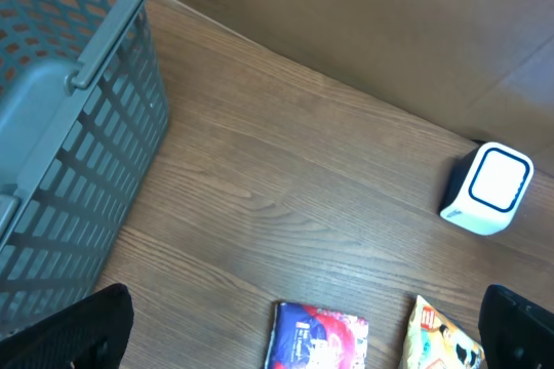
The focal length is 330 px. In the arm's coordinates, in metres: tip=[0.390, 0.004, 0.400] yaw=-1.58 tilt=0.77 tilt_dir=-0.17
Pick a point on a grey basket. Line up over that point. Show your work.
Grey basket: at (70, 100)
Spot straight below the gripper: (255, 291)
Gap right in the image ~ -0.155 m
Gap up in the image ~ 0.140 m
Image right, in the arm's axes = (cos(yaw), sin(yaw)) = (cos(-1.58), sin(-1.58)) = (-0.009, -1.000)
Image up, in the arm's axes = (-sin(yaw), cos(yaw)) = (1.000, -0.009)
Move = gap right * image right + gap up * image up = -0.155 * (-0.009, -1.000) + 0.140 * (1.000, -0.009) = (0.141, 0.154) m
Target = tip + move = (0.390, 0.004) + (0.141, 0.154) = (0.531, 0.158) m
Distance to move = sqrt(0.141**2 + 0.154**2) = 0.209 m
Lined up before the move (within 0.02 m)? 0.209 >= 0.02, so no
